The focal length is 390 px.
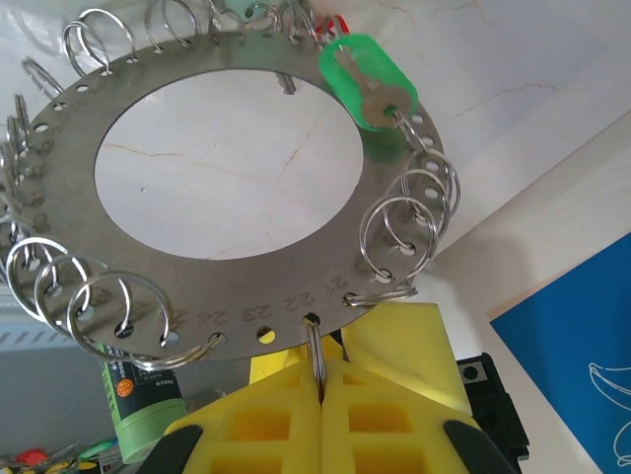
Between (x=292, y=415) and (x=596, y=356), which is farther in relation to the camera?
(x=596, y=356)

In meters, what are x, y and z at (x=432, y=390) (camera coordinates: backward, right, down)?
(-0.094, 0.028, 0.037)

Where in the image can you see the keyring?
[228, 286]

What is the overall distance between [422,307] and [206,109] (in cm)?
15.7

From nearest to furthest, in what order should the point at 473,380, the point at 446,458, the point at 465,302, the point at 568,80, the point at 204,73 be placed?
the point at 446,458 < the point at 473,380 < the point at 204,73 < the point at 568,80 < the point at 465,302

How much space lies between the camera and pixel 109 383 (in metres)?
0.290

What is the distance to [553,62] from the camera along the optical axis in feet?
1.103

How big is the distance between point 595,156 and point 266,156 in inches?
22.73

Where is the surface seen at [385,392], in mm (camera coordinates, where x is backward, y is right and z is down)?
(-74, 13, 30)

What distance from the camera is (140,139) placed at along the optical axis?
0.662ft

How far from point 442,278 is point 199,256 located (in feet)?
1.649

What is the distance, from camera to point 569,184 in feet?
1.994

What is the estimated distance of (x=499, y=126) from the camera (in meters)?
0.384

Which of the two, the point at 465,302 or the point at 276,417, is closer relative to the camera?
the point at 276,417

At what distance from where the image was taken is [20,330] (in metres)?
0.282

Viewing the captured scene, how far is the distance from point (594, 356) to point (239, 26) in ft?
2.125

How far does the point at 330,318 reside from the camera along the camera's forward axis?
99 mm

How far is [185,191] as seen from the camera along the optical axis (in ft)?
0.817
